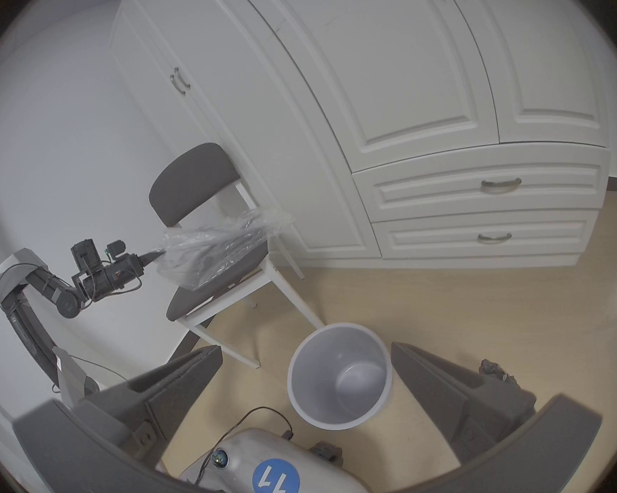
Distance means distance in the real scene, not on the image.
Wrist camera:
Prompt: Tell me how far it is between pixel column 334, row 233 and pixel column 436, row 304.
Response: 45.7 centimetres

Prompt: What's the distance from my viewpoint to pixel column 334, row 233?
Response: 73.2 centimetres

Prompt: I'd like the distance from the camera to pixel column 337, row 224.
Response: 69.0 centimetres

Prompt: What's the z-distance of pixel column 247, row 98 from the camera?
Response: 45.5 centimetres

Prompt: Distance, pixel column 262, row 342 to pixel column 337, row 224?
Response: 62.2 centimetres

